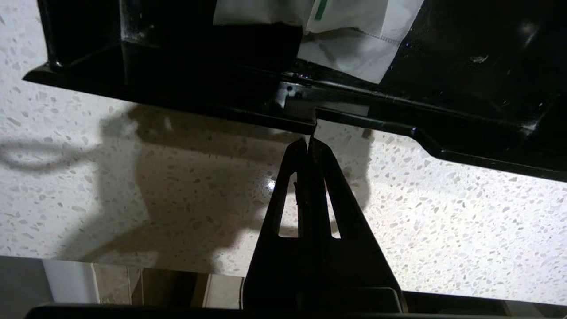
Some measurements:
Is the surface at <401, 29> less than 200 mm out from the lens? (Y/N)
Y.

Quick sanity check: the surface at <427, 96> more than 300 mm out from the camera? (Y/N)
N.

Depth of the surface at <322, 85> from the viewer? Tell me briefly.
Maybe 123 mm.

